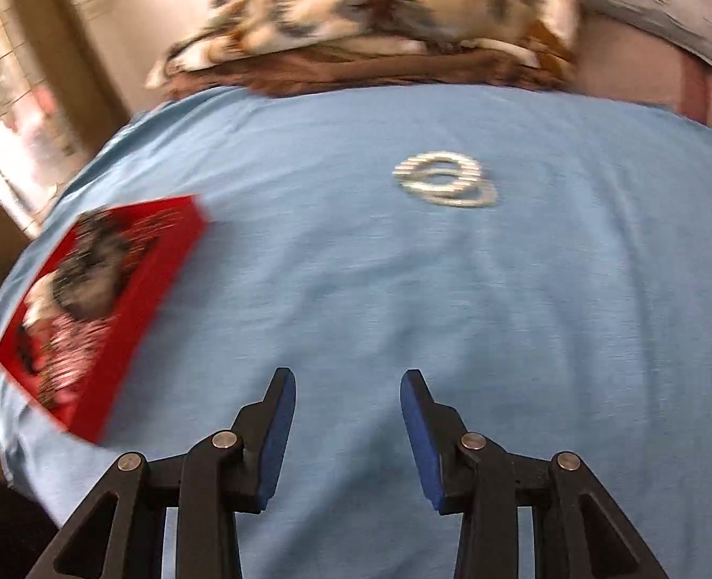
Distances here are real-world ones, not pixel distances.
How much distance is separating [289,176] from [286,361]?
20.1cm

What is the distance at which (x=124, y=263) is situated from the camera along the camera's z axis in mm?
220

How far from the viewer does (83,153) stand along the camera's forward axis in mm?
765

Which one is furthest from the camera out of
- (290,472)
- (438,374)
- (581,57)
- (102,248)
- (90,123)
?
(90,123)

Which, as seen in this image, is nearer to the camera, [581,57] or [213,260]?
[213,260]

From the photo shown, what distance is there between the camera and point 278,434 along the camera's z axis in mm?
85

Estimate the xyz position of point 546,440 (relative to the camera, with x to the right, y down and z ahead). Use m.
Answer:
(0.094, 0.074, 0.129)

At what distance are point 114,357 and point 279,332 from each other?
0.128 meters

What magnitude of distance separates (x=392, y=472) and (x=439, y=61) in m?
0.509

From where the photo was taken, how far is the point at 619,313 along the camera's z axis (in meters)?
0.158

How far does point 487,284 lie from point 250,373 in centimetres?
15.5

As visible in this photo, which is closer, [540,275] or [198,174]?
[540,275]

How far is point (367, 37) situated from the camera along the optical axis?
1.254 feet

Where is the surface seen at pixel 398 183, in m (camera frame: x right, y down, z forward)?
(0.037, -0.091, 0.270)

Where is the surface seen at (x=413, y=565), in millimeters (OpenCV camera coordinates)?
(26, 121, 104)

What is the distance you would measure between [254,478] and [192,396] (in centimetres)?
14.6

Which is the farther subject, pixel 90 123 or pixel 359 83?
pixel 90 123

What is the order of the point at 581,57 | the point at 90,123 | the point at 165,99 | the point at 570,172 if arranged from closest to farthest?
the point at 570,172, the point at 581,57, the point at 165,99, the point at 90,123

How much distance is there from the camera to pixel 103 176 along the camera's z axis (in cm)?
48.3

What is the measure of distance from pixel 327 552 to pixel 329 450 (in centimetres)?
5.3

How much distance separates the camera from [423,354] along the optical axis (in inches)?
6.82

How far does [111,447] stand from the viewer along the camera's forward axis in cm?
16.1

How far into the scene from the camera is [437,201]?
24.8 centimetres
